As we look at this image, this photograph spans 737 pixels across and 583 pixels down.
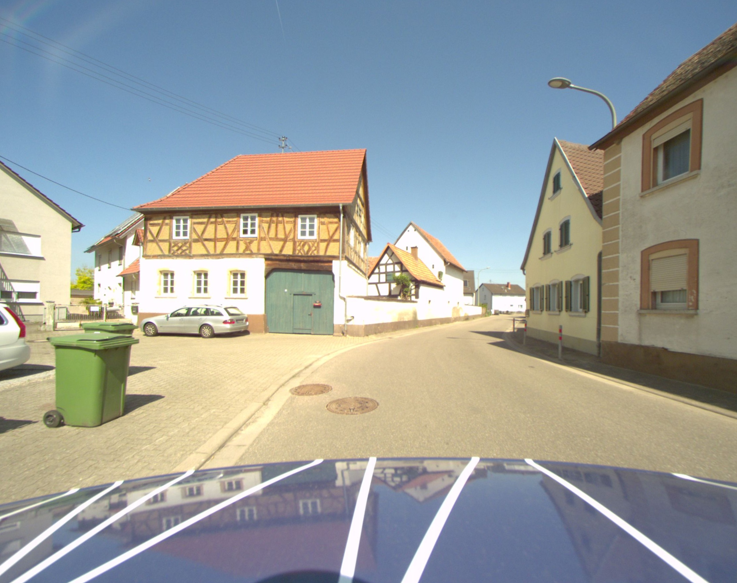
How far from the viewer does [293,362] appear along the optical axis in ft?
28.4

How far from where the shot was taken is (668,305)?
6.69m

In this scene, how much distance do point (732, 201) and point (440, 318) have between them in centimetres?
2107

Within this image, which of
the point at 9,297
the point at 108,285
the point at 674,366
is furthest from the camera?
the point at 108,285

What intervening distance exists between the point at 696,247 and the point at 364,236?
16.3 metres

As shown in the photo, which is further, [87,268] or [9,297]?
[87,268]

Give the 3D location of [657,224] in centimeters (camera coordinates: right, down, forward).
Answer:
(639, -147, 672)

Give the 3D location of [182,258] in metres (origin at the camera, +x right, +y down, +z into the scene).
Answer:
(-9.80, -1.71, 16.19)

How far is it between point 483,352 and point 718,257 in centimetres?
648

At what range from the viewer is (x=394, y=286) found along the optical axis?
22666 mm

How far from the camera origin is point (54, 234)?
1891cm

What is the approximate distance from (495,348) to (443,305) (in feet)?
50.2

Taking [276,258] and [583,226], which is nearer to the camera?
[583,226]

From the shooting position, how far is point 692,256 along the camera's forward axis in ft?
19.7

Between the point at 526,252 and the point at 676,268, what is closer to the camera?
the point at 676,268

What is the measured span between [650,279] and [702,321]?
4.57 feet

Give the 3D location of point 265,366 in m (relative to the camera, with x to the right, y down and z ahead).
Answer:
(-2.77, 2.00, 8.08)

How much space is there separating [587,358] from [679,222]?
4.85m

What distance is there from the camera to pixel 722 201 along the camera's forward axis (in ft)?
18.2

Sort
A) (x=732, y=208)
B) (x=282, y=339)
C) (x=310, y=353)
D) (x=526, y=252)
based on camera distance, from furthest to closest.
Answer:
(x=526, y=252) > (x=282, y=339) > (x=310, y=353) > (x=732, y=208)

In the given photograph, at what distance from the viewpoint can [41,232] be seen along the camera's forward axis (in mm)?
18510

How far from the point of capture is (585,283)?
10.4 meters

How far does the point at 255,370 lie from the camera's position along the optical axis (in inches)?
299
